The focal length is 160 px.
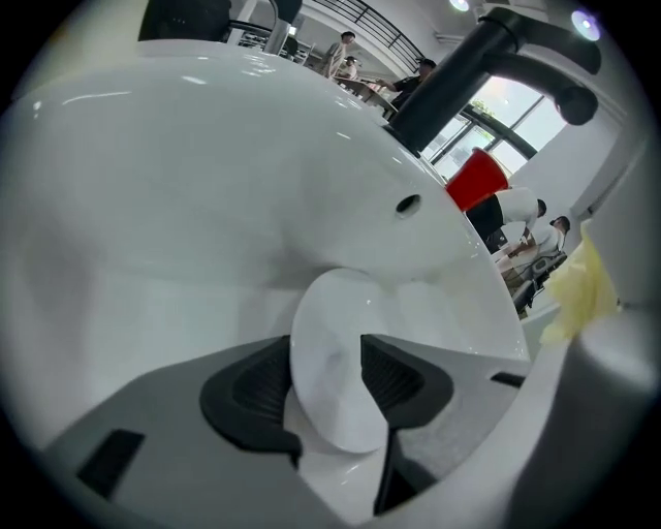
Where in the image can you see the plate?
[336,311]

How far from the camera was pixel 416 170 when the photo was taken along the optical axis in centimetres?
10.4

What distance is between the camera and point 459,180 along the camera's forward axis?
0.164 m

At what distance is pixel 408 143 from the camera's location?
10.5cm

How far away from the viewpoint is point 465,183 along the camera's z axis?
0.518 feet

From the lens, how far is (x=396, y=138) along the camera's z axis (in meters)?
0.103

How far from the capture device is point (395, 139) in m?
0.100
